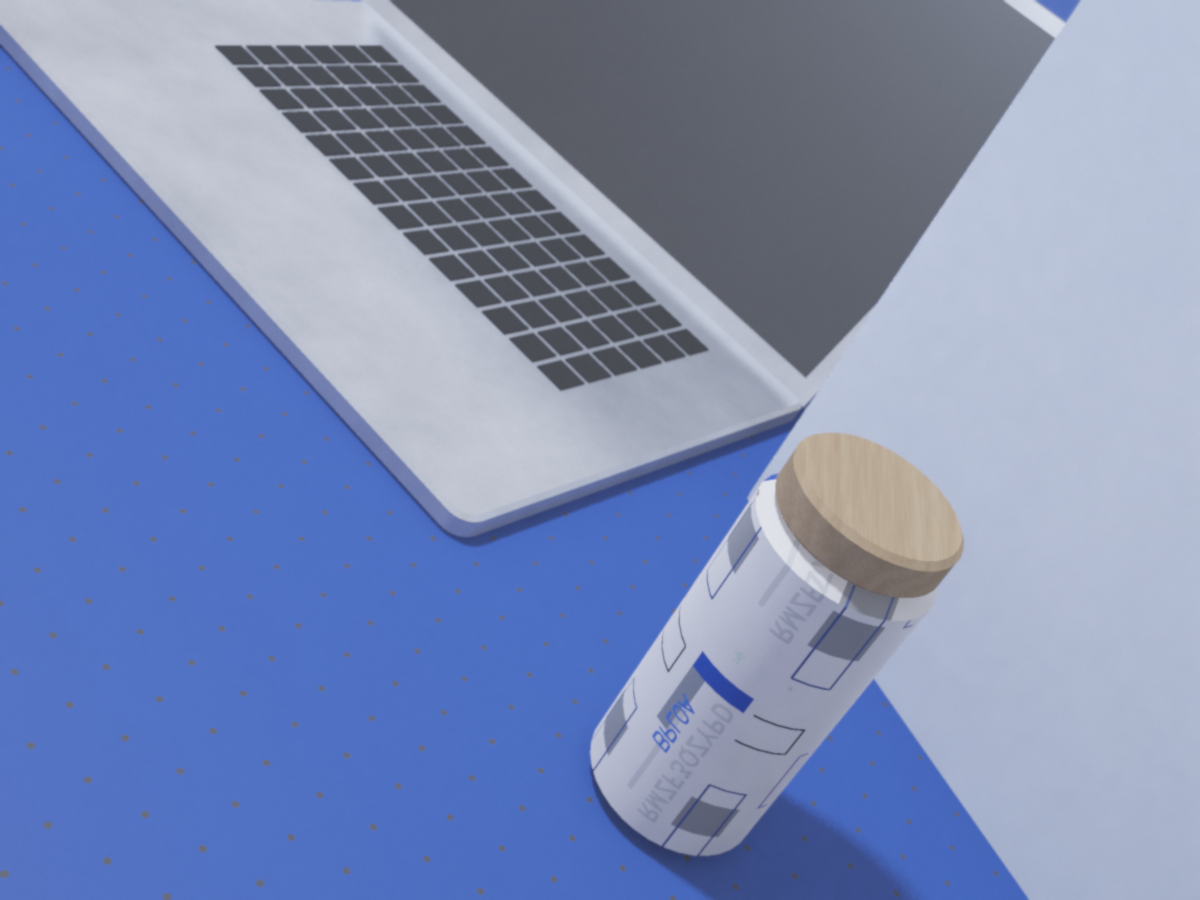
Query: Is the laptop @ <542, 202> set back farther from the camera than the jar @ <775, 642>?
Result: yes
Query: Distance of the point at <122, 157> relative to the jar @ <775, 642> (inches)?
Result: 14.6
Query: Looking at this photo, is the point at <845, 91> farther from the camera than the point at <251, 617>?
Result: yes
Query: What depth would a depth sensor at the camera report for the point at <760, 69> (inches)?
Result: 30.2
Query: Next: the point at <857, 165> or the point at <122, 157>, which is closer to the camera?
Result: point at <122, 157>
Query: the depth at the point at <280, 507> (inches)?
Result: 20.8
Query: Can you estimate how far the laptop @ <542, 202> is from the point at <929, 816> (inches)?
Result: 14.5
